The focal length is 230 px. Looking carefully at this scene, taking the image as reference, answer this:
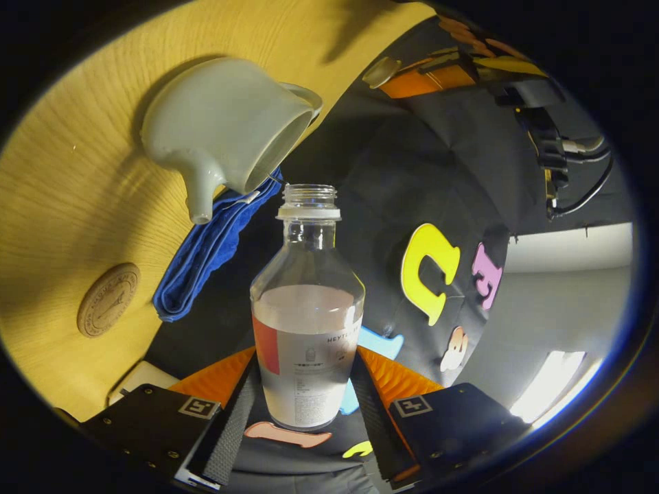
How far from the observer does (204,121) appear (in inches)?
3.00

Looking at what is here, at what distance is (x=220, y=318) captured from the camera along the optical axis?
1.431 ft

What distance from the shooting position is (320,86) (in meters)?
0.308

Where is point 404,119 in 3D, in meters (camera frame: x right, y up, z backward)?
(0.231, 0.418, -0.520)

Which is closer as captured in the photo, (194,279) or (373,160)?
(194,279)

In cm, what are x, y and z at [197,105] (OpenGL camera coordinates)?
(-6.0, 7.9, -7.1)

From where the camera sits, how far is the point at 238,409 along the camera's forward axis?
0.064 m

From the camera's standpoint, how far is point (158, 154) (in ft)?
0.255

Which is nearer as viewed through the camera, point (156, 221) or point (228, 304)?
point (156, 221)

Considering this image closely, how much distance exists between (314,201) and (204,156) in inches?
2.31

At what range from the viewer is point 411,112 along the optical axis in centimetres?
51.0

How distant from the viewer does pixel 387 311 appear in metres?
0.632

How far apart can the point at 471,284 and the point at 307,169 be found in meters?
0.920

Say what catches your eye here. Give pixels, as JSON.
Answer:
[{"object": "coaster", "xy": [108, 309]}]

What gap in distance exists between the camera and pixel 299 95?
0.147m

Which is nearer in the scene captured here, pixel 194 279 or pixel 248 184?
pixel 248 184

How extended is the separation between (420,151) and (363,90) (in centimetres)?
26.3

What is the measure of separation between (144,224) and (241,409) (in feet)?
0.587
